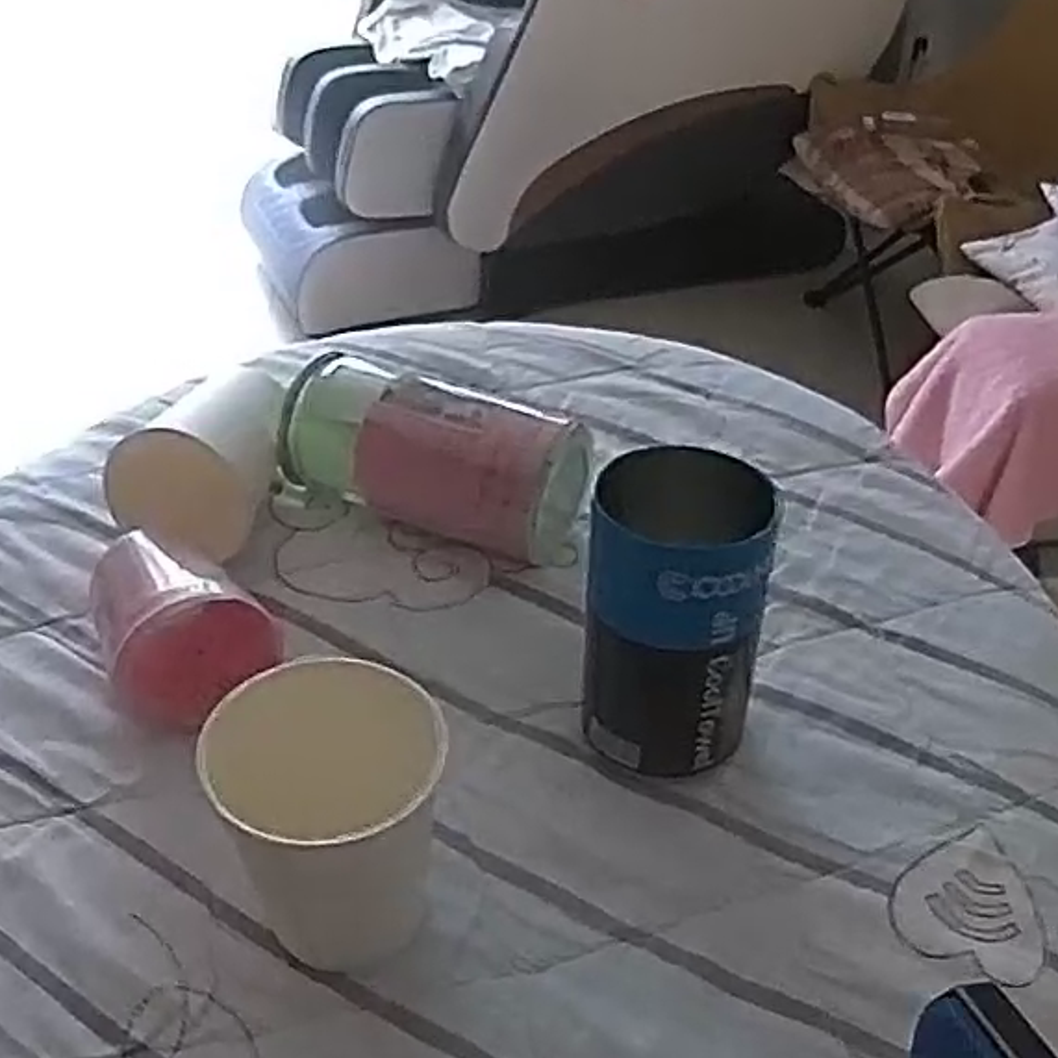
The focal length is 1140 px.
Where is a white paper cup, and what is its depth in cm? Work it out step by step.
Location: (321, 762)
Edge pixels: (294, 959), (334, 660)
Size in the image = √((334 − 294)² + (959 − 660)²) = 302 px
Actual size ≈ 9.8 cm
Distance = focal length × actual size ÷ size in the image = 1140 × 9.8 ÷ 302 = 37.0 cm
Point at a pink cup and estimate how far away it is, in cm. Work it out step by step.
Location: (186, 638)
Edge pixels: (122, 701), (216, 573)
Size in the image = √((216 − 122)² + (701 − 573)²) = 159 px
Actual size ≈ 6.1 cm
Distance = focal length × actual size ÷ size in the image = 1140 × 6.1 ÷ 159 = 43.7 cm
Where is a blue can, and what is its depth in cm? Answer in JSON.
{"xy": [669, 604], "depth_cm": 36.3}
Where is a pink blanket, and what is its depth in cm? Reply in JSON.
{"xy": [1040, 419], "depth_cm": 88.9}
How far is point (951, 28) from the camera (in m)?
2.188
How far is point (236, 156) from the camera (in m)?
2.635
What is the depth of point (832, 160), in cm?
171.4
